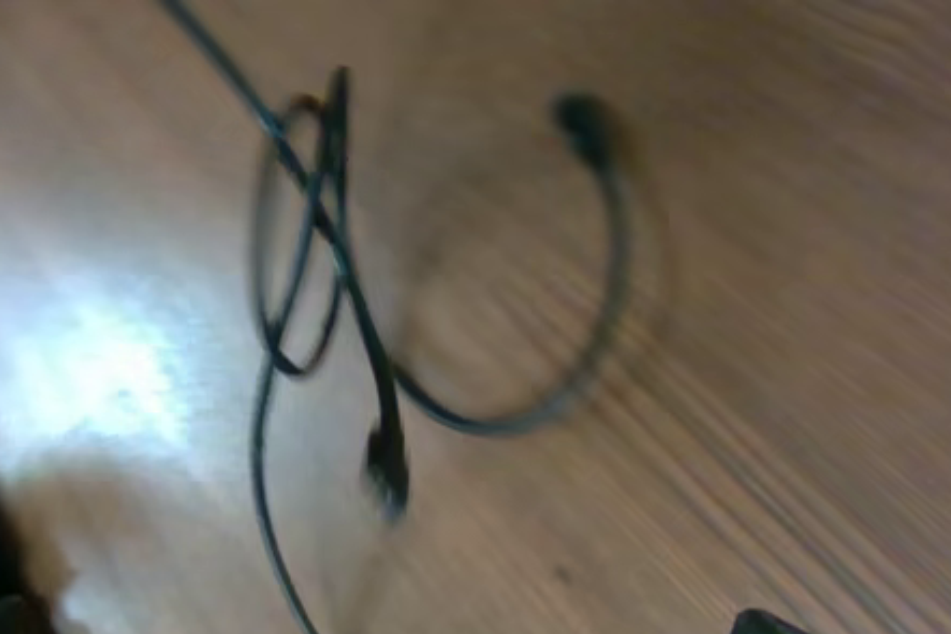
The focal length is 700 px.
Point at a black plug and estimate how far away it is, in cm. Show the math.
Location: (386, 458)
Endpoints: (387, 430), (387, 519)
Apparent span = 519 - 430 = 89 px
Real span ≈ 4.1 cm
Distance = focal length · real span / apparent span = 700 · 4.1 / 89 = 32.2 cm
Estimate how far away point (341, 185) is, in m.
0.36
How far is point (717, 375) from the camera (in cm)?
27.2
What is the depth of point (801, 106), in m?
0.27
